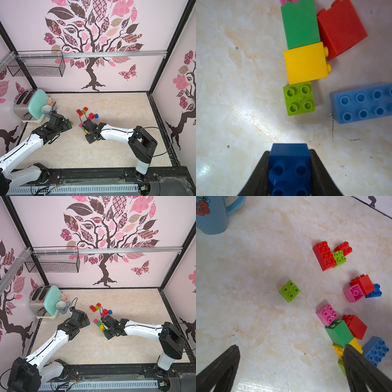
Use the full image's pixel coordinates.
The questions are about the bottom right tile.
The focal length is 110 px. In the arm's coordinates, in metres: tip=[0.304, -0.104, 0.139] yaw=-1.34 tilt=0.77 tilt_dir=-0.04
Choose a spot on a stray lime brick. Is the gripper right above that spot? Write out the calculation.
Stray lime brick: pixel (289, 291)
Going straight down, the gripper lands at: (273, 335)
Offset right in the image ≈ 0.027 m
Offset up in the image ≈ 0.081 m
Image right, in the arm's axes = (cos(yaw), sin(yaw)) = (cos(-1.34), sin(-1.34)) = (0.229, -0.973)
Image up, in the arm's axes = (-sin(yaw), cos(yaw)) = (0.973, 0.229)
Move = offset right * image right + offset up * image up = 0.027 * (0.229, -0.973) + 0.081 * (0.973, 0.229) = (0.085, -0.008) m
Goal = tip + move = (0.304, -0.104) + (0.085, -0.008) = (0.389, -0.112) m
Distance to move = sqrt(0.085^2 + (-0.008)^2) = 0.085 m
Lined up (within 0.02 m)? 0.085 >= 0.02, so no
